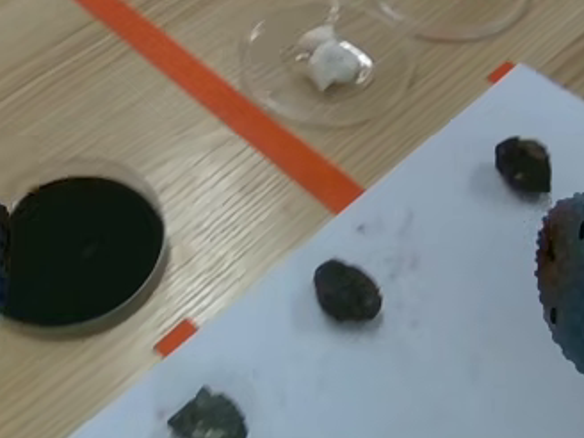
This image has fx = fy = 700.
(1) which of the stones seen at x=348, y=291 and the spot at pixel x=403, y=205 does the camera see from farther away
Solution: the spot at pixel x=403, y=205
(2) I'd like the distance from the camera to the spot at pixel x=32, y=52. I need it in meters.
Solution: 0.380m
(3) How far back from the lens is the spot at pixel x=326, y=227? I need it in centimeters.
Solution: 31.9cm
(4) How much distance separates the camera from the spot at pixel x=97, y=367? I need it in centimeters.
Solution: 27.8cm
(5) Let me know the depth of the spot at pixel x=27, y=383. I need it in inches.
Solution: 10.7in
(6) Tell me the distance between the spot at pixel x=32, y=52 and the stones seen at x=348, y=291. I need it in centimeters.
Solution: 22.8cm
